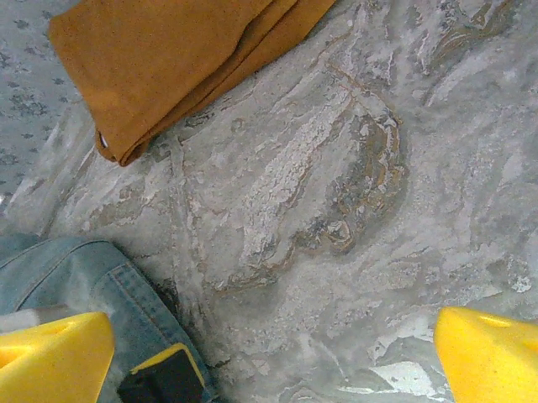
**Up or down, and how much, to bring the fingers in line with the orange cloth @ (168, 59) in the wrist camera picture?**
6.3 cm up

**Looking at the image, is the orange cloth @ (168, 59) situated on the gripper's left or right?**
left

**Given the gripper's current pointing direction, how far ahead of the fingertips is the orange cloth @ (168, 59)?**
26.8 cm

